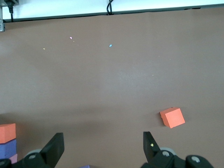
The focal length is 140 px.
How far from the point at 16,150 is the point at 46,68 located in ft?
1.20

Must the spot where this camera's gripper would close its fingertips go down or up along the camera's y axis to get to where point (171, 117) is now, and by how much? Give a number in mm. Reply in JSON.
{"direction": "down", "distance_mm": 64}

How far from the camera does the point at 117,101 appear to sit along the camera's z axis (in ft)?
1.89

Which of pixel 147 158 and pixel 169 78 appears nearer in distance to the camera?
pixel 147 158

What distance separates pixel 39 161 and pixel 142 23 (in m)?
0.62

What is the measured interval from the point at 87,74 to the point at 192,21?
0.52 m

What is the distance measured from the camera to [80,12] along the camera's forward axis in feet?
1.96

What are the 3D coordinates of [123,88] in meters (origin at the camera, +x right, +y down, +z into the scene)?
(0.048, 0.015, 0.579)

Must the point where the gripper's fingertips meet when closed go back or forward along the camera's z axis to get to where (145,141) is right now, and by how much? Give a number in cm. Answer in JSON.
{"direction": "back", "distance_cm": 2.7}

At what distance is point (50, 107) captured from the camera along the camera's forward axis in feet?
1.88

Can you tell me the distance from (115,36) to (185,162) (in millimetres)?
559

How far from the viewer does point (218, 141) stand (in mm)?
568

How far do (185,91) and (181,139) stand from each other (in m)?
0.20

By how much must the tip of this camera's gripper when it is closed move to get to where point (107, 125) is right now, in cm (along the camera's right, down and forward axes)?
(-1.2, 11.4, 40.7)

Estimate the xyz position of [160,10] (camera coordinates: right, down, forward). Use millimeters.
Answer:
(214, -334, 604)

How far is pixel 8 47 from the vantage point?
0.58 m

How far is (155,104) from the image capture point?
0.57m

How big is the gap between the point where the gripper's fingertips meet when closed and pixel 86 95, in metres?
0.42

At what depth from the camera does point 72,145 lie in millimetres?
565

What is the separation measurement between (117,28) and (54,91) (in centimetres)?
38.5

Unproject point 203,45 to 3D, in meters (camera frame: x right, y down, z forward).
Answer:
(0.396, -0.171, 0.589)

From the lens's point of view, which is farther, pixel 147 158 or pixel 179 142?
pixel 179 142

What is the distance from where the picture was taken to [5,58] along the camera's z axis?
583 mm

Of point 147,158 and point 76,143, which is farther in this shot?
point 76,143

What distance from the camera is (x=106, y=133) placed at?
569 millimetres
